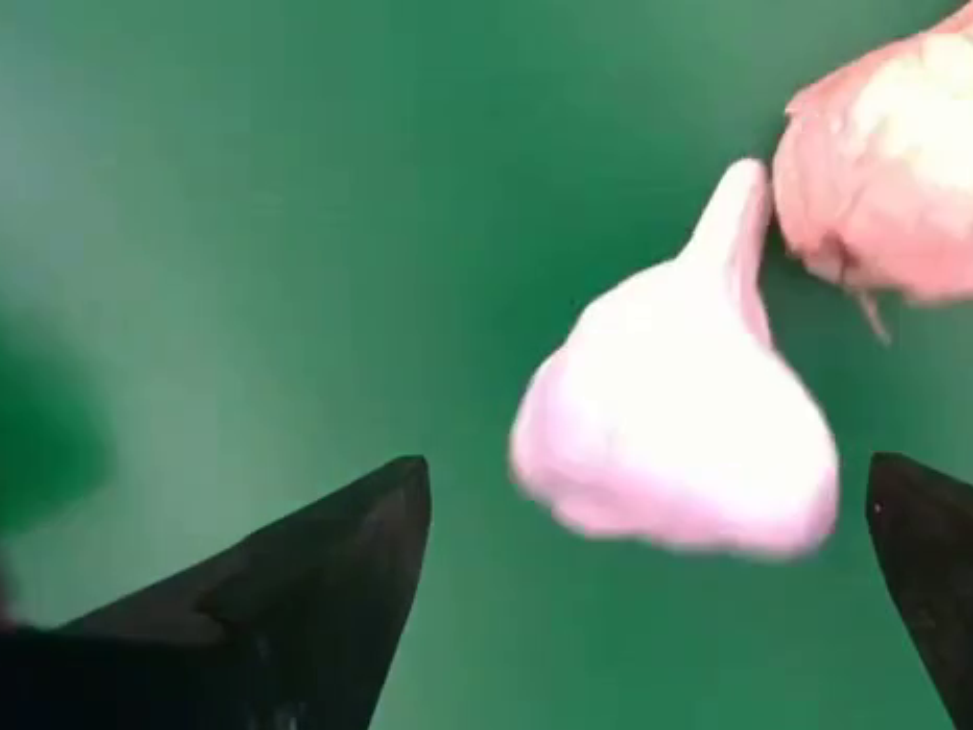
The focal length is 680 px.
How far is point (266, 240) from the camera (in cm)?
16.0
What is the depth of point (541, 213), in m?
0.149
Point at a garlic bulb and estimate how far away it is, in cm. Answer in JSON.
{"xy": [675, 445], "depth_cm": 10.3}
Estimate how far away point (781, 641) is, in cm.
15.9
